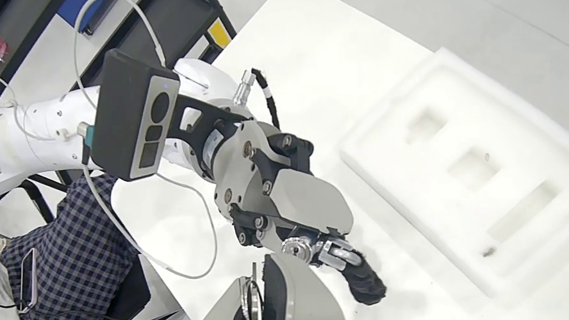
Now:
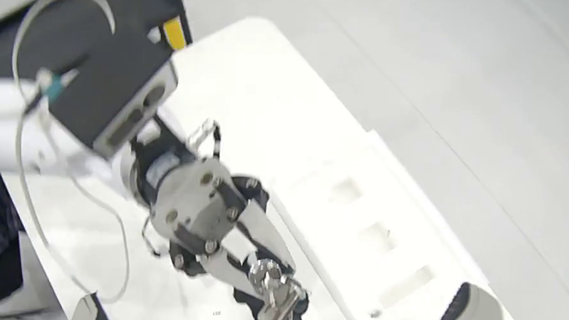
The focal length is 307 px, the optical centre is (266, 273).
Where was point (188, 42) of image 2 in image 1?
[232, 35]
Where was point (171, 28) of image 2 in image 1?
[215, 30]
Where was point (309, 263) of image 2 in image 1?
[399, 215]
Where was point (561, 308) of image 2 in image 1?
out of view
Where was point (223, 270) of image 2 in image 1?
moved
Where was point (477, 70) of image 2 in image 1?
out of view
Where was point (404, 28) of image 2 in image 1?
out of view
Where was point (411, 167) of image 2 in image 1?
[507, 77]
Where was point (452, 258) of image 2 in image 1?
out of view
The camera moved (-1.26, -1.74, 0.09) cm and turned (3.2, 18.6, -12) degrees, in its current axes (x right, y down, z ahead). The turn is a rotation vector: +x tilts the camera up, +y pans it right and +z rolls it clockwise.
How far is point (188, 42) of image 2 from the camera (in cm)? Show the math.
In image 1: (232, 35)
Lens distortion: too large to triangulate
Estimated depth ≈ 98.7 cm
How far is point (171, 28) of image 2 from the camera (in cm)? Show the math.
In image 1: (215, 30)
Lens distortion: too large to triangulate
Estimated depth ≈ 126.6 cm
